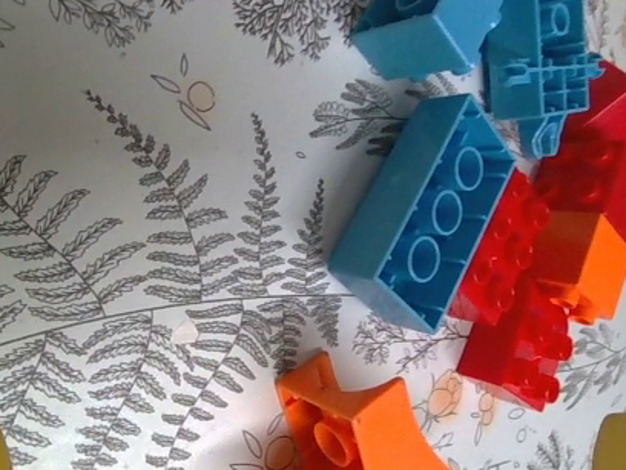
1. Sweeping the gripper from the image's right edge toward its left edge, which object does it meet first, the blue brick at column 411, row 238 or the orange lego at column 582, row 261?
The orange lego.
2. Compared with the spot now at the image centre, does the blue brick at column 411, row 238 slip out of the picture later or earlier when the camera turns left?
Earlier.
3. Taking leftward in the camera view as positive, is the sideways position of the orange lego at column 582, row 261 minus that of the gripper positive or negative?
Negative.
